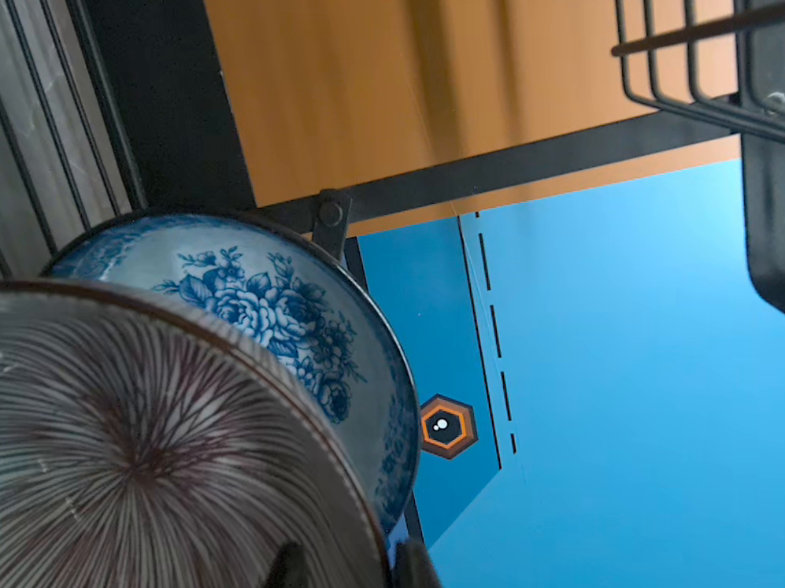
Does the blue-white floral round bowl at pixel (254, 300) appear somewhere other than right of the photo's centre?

yes

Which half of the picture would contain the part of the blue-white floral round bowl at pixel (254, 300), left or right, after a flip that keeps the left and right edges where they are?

left

